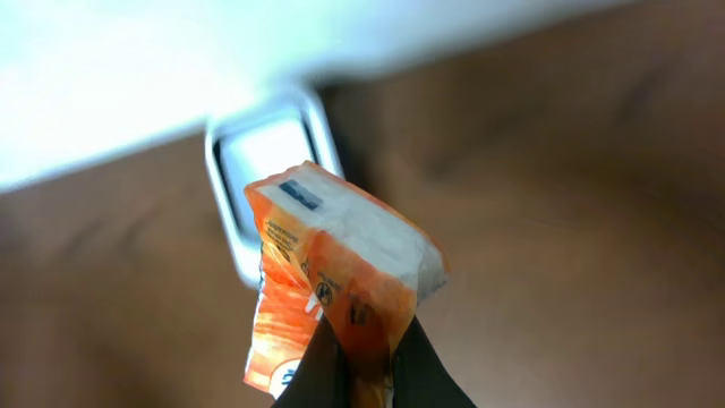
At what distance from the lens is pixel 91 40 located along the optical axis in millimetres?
248

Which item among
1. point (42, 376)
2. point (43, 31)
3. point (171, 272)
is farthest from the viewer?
point (42, 376)

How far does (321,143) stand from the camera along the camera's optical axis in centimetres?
30.3

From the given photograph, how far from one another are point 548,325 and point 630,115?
0.492 feet

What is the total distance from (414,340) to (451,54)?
10.70 inches

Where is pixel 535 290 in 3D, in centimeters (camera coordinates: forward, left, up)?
(24.1, -11.6, -5.8)

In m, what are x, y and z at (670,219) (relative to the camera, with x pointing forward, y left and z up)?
(0.224, -0.192, -0.010)

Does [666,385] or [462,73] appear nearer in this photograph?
[666,385]

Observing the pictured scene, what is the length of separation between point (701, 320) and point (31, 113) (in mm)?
515

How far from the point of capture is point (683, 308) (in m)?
0.214

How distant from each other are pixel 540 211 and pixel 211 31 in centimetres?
25.9

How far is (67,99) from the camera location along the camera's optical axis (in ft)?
0.997

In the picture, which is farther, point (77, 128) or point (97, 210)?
point (97, 210)

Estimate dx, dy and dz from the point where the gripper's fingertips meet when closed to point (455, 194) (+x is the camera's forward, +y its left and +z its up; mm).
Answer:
(176, -71, 41)

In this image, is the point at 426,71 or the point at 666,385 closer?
the point at 666,385

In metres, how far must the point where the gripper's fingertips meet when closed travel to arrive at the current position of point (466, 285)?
0.178

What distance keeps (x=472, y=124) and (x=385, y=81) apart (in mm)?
83

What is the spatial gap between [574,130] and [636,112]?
38 mm

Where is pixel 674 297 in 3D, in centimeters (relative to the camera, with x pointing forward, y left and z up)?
(21.6, -18.7, -5.6)

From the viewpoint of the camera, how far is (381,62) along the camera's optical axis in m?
0.308

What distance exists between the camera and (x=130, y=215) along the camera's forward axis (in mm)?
373

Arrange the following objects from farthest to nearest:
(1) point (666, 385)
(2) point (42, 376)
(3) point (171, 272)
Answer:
(2) point (42, 376)
(3) point (171, 272)
(1) point (666, 385)

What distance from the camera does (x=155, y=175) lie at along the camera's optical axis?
373mm

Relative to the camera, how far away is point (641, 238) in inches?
8.94

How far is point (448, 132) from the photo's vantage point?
28.2 centimetres

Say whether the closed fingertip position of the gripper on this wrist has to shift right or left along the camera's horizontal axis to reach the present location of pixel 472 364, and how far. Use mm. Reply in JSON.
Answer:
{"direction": "right", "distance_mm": 76}

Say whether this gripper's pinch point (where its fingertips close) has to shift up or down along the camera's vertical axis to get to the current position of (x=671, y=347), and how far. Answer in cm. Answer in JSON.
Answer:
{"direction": "down", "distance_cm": 4.9}
